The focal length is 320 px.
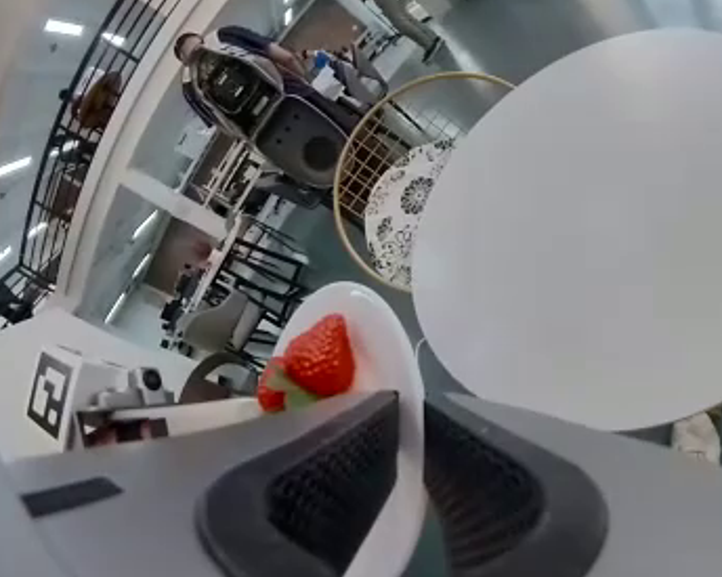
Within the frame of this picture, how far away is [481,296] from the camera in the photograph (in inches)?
12.62

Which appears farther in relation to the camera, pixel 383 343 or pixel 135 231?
pixel 135 231

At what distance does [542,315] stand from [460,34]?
3.794 meters

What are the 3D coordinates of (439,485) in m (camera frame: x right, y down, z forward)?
(0.024, 0.068, 0.099)

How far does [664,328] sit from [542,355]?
0.099m

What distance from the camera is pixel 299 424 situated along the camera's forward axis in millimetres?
89

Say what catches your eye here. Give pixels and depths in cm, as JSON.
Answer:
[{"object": "table", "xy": [639, 225], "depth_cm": 19.9}, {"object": "strawberry", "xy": [315, 359], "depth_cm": 14.1}]

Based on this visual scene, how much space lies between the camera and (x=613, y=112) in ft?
0.810

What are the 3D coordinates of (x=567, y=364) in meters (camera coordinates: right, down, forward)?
(0.160, 0.064, 0.217)

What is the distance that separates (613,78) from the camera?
0.836ft

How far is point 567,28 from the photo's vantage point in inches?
54.04

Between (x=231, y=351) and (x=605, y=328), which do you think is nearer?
(x=605, y=328)

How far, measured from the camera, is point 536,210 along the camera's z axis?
0.301m

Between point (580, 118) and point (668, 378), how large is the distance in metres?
0.305

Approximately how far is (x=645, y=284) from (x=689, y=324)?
0.152 ft

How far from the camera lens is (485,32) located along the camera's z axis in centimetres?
224.9

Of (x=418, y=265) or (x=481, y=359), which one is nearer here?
(x=481, y=359)

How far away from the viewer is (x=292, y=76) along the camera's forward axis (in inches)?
46.60
